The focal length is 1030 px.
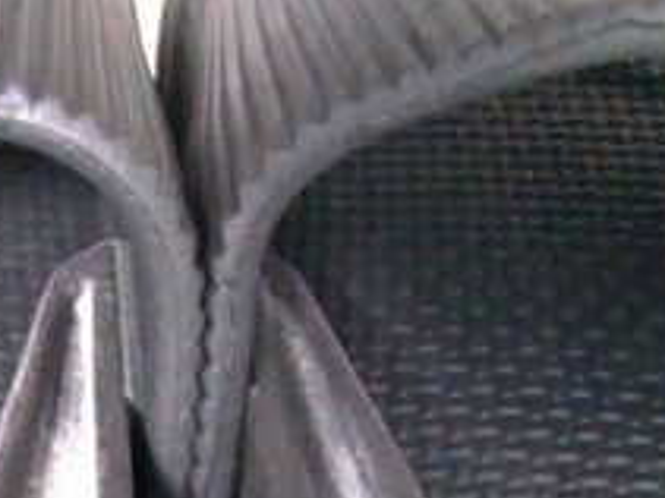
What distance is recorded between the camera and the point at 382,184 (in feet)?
0.470

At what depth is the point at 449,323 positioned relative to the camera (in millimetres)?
136

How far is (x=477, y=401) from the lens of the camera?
5.17 inches

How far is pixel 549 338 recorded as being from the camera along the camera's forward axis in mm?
138

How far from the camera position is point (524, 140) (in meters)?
0.150

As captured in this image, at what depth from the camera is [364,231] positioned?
140 mm

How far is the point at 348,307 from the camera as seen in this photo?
134 millimetres

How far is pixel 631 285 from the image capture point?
0.144m

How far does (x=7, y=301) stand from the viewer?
4.81 inches
